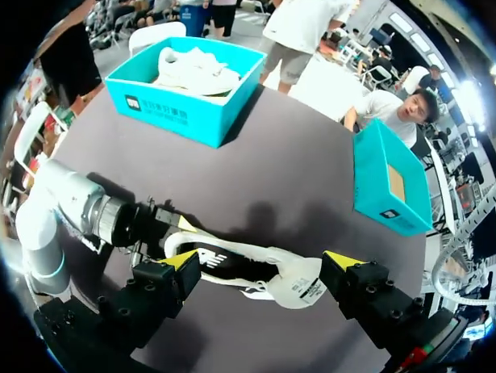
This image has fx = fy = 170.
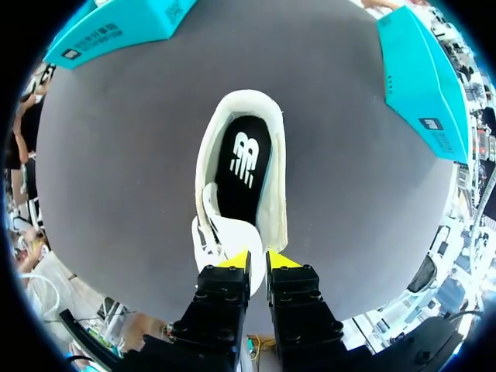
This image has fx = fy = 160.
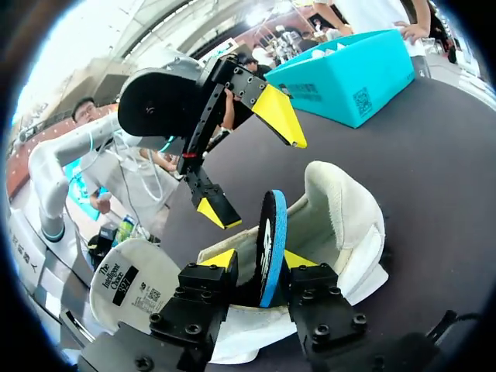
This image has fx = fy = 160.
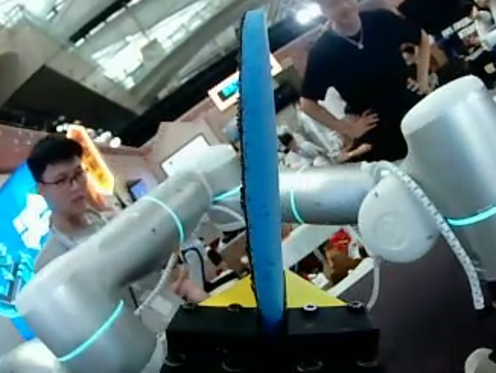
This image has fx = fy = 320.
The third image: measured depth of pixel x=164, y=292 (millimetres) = 95
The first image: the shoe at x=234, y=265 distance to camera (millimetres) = 291
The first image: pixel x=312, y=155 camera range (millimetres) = 459
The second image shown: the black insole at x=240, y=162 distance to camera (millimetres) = 181
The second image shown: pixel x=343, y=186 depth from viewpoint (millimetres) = 246
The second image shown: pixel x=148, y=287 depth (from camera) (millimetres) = 252
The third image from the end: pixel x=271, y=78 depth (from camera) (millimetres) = 191
